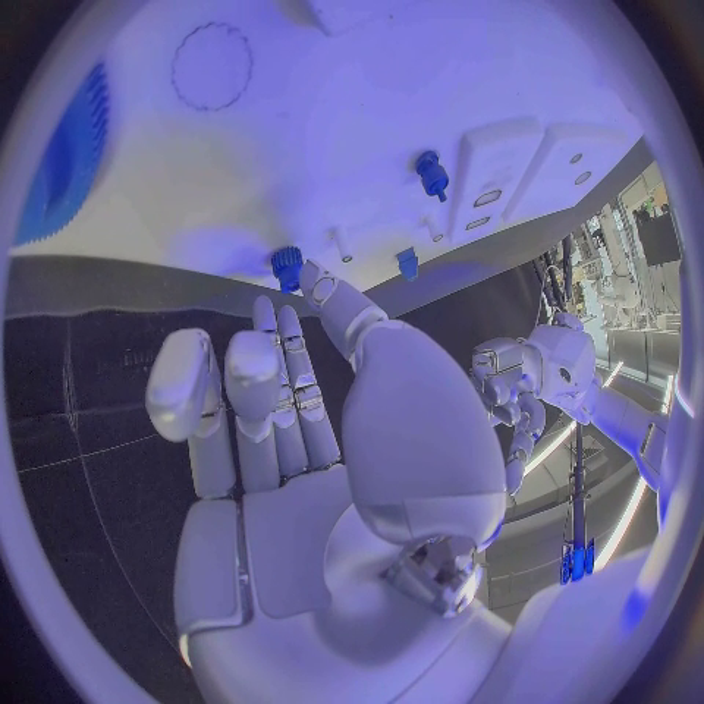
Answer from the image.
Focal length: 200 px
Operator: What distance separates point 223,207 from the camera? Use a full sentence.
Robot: In camera coordinates, point 223,207 has a depth of 7.3 centimeters.
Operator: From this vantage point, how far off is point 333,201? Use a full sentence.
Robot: Looking through the camera, point 333,201 is about 9.9 centimeters away.
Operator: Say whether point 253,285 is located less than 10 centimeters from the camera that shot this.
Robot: nope
